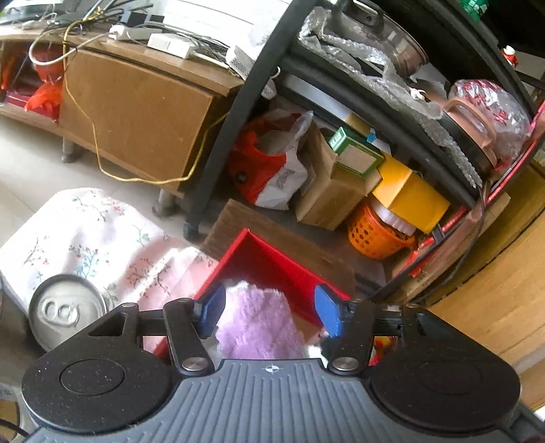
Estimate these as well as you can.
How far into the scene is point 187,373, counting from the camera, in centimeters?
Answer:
Its depth is about 5.7 centimeters.
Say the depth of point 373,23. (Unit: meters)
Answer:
Roughly 0.262 meters from the viewpoint.
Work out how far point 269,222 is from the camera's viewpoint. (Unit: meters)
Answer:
0.438 meters, roughly.
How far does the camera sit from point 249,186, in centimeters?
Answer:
About 61.2 centimeters.
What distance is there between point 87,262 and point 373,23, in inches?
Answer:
Estimated: 19.4 inches.
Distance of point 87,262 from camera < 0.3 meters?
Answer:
Yes
